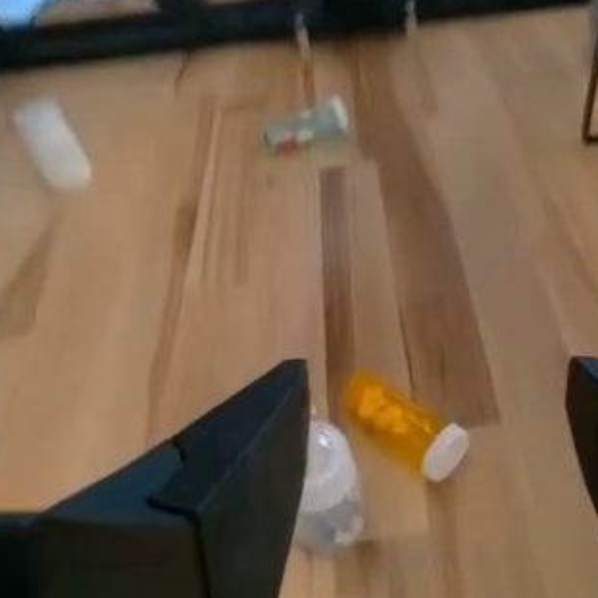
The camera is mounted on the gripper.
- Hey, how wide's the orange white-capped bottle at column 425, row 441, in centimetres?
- Approximately 2.7 centimetres.
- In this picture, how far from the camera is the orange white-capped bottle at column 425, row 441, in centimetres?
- Approximately 29.8 centimetres.
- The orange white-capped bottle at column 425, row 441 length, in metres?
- Approximately 0.066 metres.
